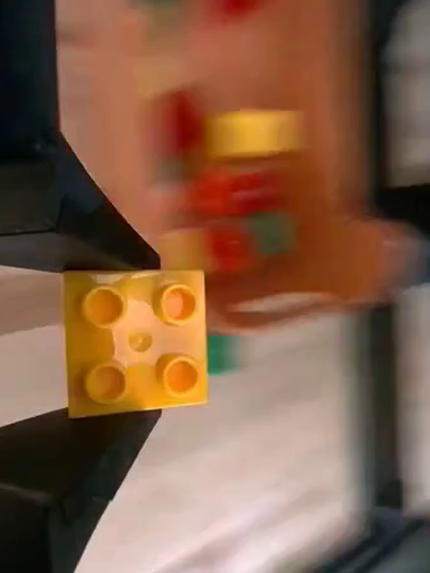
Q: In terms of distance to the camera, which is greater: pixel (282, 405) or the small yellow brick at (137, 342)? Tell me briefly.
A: Depth comparison of pixel (282, 405) and the small yellow brick at (137, 342): the farther is pixel (282, 405).
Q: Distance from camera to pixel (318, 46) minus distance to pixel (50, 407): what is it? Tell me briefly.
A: The distance from the camera to pixel (318, 46) exceeds that to pixel (50, 407) by 1.9 inches.
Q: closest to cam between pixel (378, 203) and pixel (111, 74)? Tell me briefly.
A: Weighing pixel (378, 203) against pixel (111, 74) for camera distance, the nearer is pixel (111, 74).
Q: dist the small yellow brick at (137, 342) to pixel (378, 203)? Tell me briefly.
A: Taking depth into account, the small yellow brick at (137, 342) and pixel (378, 203) are 14.5 inches apart.
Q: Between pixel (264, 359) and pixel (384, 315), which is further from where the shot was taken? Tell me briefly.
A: Of pixel (384, 315) and pixel (264, 359), the one with the larger depth is pixel (384, 315).
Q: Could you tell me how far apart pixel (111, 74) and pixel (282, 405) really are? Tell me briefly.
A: The estimated distance from pixel (282, 405) to pixel (111, 74) is 11.8 inches.
